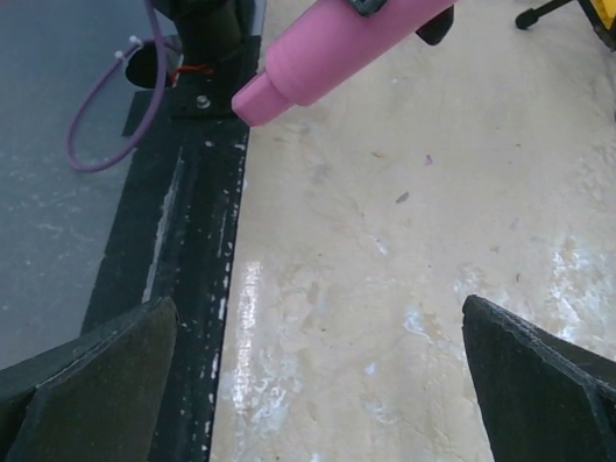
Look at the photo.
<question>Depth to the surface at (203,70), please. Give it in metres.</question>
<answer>Around 0.538 metres</answer>
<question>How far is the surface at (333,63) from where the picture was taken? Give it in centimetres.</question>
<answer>Around 20.2 centimetres</answer>
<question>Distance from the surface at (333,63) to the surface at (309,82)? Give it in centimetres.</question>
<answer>Around 1.4 centimetres</answer>
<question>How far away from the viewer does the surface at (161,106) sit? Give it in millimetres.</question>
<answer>Around 528 millimetres</answer>
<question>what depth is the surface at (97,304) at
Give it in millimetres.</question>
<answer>Around 403 millimetres</answer>
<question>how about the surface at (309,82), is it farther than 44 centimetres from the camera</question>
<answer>No</answer>
